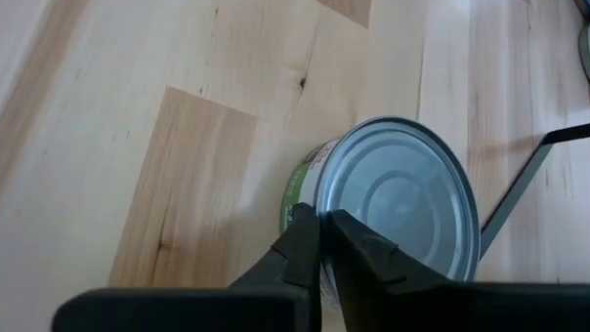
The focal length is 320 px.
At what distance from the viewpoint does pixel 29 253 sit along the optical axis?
9.1 centimetres

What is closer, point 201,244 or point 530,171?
point 201,244

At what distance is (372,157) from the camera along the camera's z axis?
11.5cm

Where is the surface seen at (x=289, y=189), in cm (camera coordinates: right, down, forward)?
(-0.2, 1.0, 12.6)

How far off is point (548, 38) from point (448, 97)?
131mm

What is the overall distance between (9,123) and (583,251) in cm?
31.5

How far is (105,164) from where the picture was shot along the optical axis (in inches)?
4.04

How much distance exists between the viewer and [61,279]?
0.305ft

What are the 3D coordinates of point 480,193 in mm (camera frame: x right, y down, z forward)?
(104, 16, 178)

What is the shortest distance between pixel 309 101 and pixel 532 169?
0.16m

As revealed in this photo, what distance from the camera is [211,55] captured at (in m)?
0.12

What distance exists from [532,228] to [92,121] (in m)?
0.24

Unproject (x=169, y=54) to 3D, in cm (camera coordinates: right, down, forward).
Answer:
(-4.6, -4.1, 11.7)

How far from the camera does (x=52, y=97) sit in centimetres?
9.9

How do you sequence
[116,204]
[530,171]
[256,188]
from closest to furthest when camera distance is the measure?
1. [116,204]
2. [256,188]
3. [530,171]

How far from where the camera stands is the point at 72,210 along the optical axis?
97mm

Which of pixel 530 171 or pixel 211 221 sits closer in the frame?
pixel 211 221

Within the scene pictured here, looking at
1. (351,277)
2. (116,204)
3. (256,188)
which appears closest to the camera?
(351,277)

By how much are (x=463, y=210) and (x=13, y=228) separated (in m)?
0.15

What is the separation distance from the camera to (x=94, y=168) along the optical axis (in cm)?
10.1

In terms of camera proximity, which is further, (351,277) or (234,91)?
(234,91)

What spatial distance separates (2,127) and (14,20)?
0.03 metres

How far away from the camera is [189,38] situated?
0.396 ft
